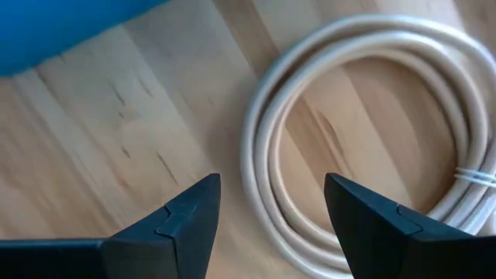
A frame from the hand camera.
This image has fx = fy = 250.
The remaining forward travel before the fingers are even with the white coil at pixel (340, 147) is 2.9 cm.
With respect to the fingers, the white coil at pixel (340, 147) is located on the right.
